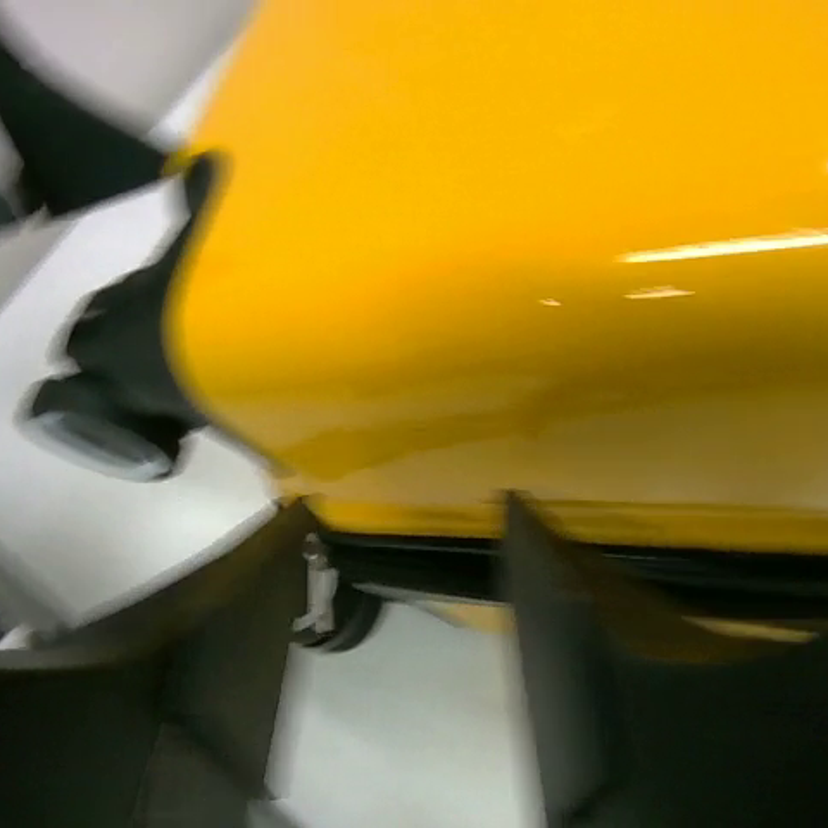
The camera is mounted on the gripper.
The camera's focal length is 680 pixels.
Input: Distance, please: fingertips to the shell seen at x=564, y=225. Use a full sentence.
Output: The gap from the gripper tips to the shell seen at x=564, y=225 is around 6.9 cm.
